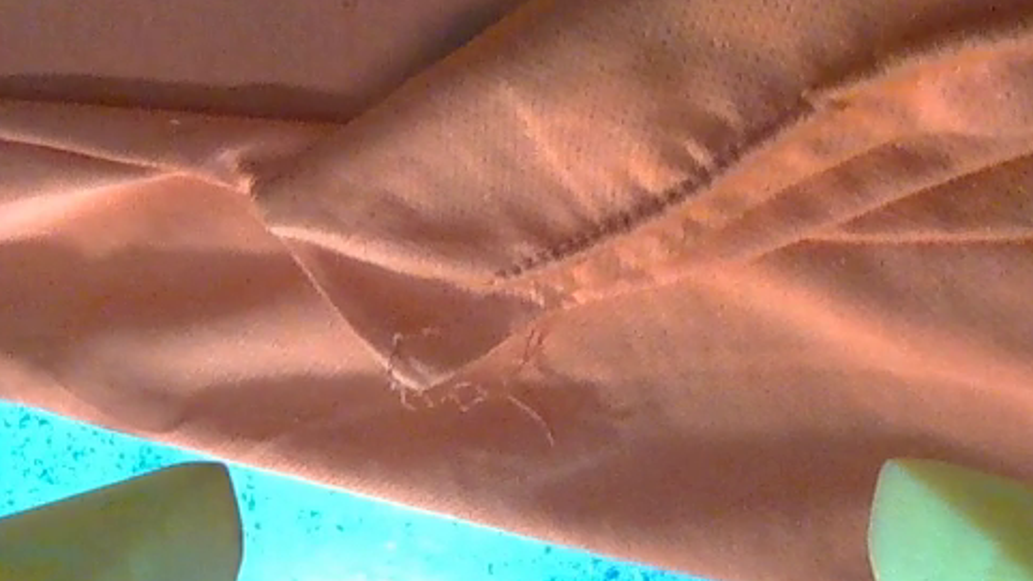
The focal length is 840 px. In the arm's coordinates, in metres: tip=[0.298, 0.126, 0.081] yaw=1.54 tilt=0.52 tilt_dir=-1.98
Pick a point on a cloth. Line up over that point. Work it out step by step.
Cloth: at (596, 110)
Where the gripper would land: (725, 296)
Gap right in the image: about -0.017 m
Gap up in the image: about 0.035 m
Image right, in the arm's axes = (cos(yaw), sin(yaw)) = (cos(1.54), sin(1.54)) = (0.031, 1.000)
Image up, in the arm's axes = (-sin(yaw), cos(yaw)) = (-1.000, 0.031)
Move = gap right * image right + gap up * image up = -0.017 * (0.031, 1.000) + 0.035 * (-1.000, 0.031) = (-0.036, -0.016) m
Target = tip + move = (0.298, 0.126) + (-0.036, -0.016) = (0.262, 0.110) m
Distance to move = sqrt((-0.036)^2 + (-0.016)^2) = 0.039 m
Lined up to begin with (within 0.02 m)? 0.039 >= 0.02, so no
